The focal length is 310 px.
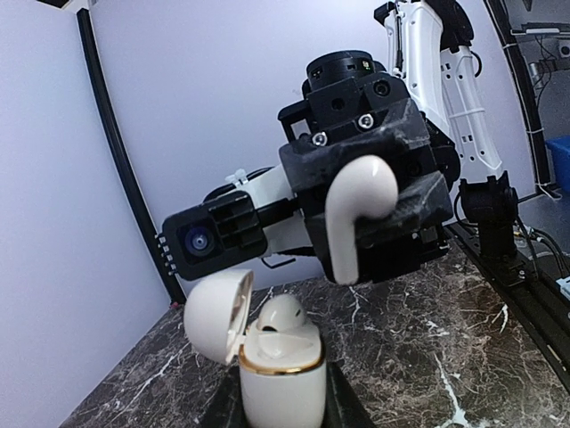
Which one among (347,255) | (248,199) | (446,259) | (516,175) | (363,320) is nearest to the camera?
(347,255)

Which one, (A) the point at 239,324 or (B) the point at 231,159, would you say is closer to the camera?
(A) the point at 239,324

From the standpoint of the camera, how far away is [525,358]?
0.23 meters

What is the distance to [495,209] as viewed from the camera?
36.5 cm

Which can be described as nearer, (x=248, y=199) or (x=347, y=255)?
(x=347, y=255)

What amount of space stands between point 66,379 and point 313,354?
0.62 metres

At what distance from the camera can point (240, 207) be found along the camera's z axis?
0.508ft

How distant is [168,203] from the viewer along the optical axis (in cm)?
78.3

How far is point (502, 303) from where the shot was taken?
0.32m

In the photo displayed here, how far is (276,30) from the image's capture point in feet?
1.99

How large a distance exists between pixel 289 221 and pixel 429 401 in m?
0.25

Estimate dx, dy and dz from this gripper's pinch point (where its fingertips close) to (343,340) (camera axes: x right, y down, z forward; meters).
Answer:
(0.091, 0.125, 0.315)

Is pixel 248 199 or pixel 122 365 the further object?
pixel 122 365

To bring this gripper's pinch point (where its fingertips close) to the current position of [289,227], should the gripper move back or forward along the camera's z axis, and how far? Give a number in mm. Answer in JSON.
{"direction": "forward", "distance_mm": 72}

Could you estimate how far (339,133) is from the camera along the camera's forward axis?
0.12m

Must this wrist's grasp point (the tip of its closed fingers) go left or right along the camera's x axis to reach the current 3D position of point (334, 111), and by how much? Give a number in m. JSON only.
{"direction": "right", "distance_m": 0.025}

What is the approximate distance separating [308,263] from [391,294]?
259 mm

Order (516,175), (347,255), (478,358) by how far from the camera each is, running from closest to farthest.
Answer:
(347,255), (478,358), (516,175)

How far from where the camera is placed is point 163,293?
2.641 ft

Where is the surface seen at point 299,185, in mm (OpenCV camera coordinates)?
(9, -13, 127)

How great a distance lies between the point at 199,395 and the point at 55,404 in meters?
0.31

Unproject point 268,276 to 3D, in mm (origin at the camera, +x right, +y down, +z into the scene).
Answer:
(-23, 151, 740)

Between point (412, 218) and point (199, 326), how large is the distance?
65 mm

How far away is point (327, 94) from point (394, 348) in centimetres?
33.2

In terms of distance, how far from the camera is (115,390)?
0.43m

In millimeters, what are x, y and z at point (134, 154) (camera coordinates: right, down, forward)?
(-398, -167, 771)

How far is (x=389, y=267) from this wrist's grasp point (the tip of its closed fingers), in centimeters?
8.3
